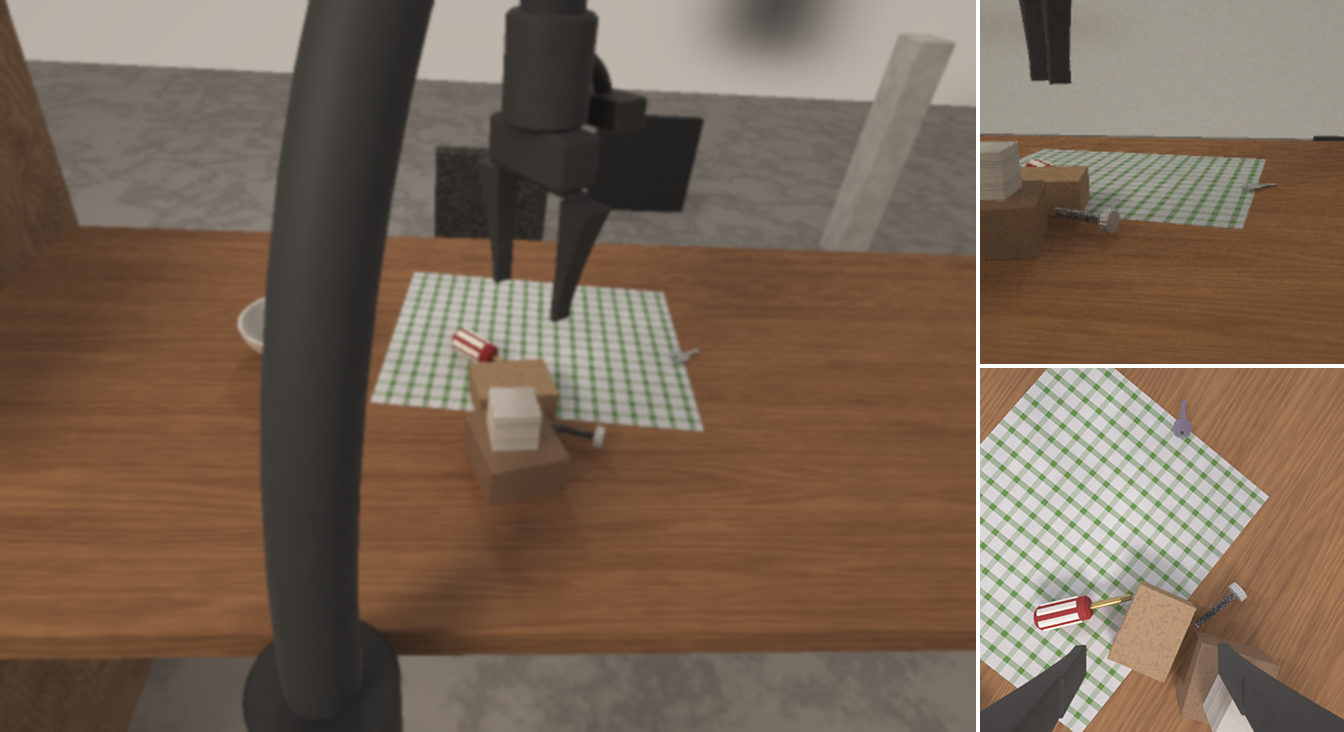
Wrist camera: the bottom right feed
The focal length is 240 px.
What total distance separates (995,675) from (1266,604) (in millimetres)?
283

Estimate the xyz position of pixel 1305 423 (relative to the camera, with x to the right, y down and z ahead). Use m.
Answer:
(0.154, -0.137, 0.265)

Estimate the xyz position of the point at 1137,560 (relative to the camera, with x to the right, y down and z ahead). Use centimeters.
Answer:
(-2.6, 1.1, 24.9)

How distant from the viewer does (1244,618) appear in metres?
0.256

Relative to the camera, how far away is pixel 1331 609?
0.262 metres

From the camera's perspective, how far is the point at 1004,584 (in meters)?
0.239

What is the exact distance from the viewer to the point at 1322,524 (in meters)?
0.264

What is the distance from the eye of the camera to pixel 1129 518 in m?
0.250

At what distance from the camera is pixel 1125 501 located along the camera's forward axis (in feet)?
0.819

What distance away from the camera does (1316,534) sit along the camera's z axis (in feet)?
0.863

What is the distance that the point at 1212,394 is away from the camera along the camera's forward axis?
259 millimetres

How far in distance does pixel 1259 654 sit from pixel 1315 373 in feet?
0.991

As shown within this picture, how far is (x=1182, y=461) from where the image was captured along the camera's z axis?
25.5cm

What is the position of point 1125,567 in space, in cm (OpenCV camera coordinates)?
(-3.7, 1.8, 24.8)
